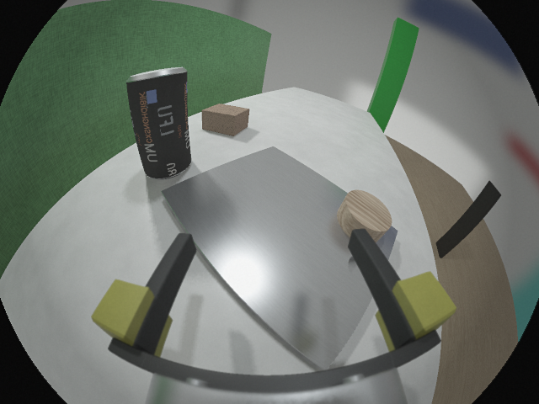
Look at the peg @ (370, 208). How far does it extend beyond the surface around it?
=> 2 centimetres.
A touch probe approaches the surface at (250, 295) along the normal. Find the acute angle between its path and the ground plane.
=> 90°.
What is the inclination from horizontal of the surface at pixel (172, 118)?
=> 90°.
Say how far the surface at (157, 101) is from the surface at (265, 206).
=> 14 centimetres.
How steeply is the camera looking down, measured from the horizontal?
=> 44°.
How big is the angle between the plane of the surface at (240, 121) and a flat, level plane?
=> 90°.
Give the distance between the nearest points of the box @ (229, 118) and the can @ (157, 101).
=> 9 centimetres.
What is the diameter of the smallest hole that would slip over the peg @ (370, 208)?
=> 5 centimetres.
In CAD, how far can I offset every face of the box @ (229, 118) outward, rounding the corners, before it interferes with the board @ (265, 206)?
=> 8 centimetres.
